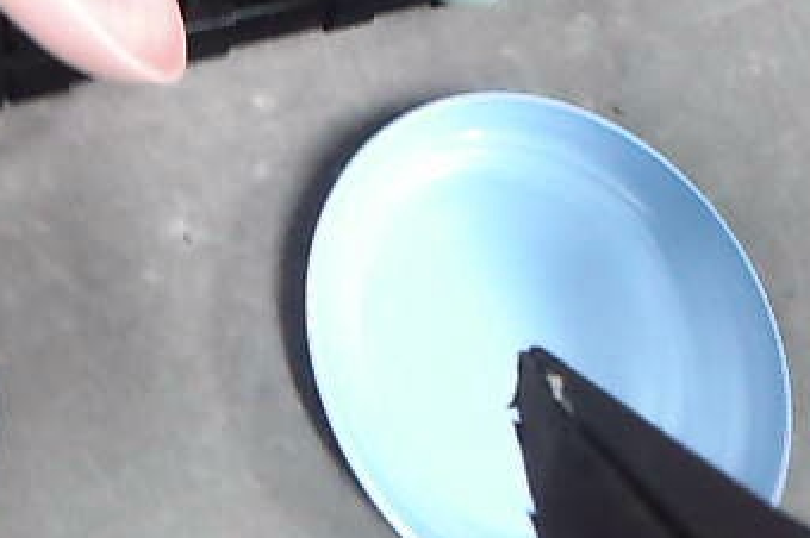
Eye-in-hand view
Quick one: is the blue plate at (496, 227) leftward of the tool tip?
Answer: no
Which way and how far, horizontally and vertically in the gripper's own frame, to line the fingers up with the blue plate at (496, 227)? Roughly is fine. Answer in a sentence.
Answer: It's 96 mm to the right and 123 mm down.
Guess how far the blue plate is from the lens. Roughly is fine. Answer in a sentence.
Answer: The blue plate sits about 443 mm away.
